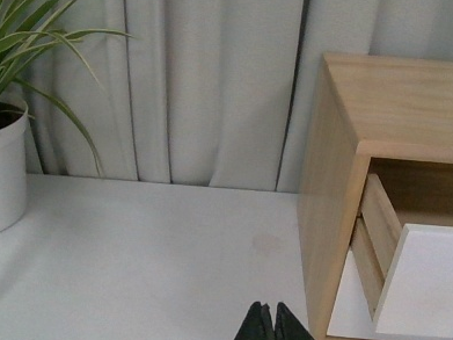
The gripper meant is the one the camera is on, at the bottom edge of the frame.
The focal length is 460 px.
1. How far ahead of the fingertips, along the gripper's axis, is the drawer at <445, 232>?
Around 13.8 cm
2. Should the TCP slide left or right to align with the drawer at <445, 232>?
Right
